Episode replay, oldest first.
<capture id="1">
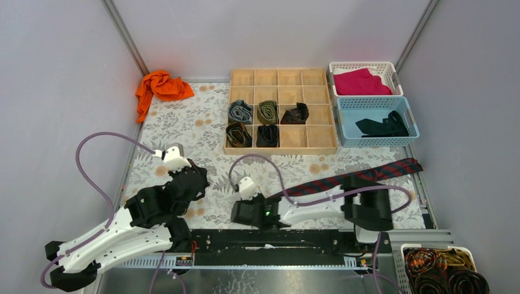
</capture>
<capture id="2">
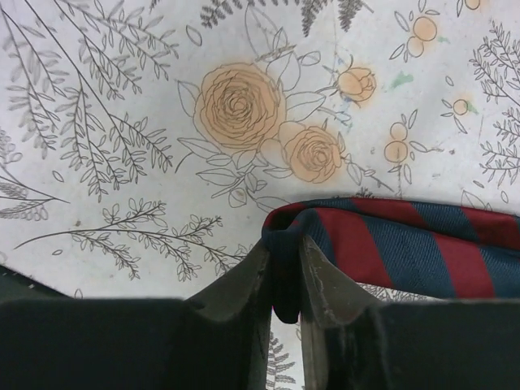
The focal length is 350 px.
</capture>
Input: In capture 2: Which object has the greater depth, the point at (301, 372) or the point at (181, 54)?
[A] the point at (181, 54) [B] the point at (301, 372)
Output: B
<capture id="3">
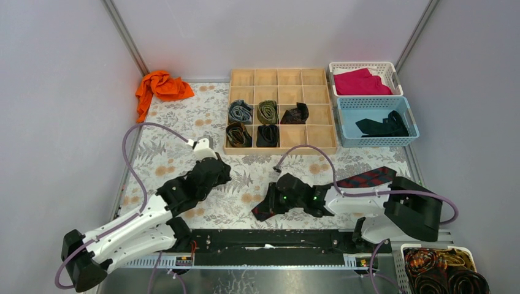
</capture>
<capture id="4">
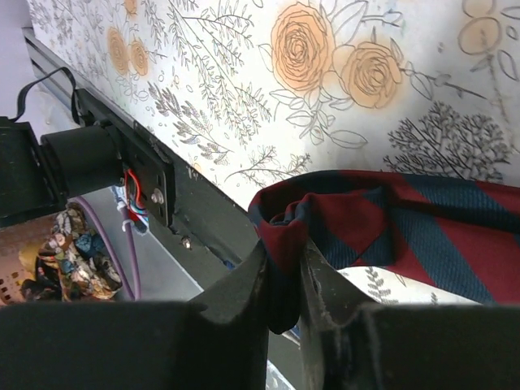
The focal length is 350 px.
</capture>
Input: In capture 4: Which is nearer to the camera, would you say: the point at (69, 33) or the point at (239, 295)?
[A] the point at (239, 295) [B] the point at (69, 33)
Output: A
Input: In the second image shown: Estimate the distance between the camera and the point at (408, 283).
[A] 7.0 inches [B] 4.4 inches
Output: A
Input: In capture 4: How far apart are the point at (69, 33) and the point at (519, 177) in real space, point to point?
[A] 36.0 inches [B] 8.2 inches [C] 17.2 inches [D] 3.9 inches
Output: C
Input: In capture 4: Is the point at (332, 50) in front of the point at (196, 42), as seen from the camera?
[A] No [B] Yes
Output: B
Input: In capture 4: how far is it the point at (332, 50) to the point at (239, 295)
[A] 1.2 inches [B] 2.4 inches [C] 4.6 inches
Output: C
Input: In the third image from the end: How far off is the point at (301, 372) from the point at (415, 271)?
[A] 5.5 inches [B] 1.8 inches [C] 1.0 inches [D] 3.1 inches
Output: D
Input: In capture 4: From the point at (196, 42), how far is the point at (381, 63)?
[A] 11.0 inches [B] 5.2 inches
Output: B
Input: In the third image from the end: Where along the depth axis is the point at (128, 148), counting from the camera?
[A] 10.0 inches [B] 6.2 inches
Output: B
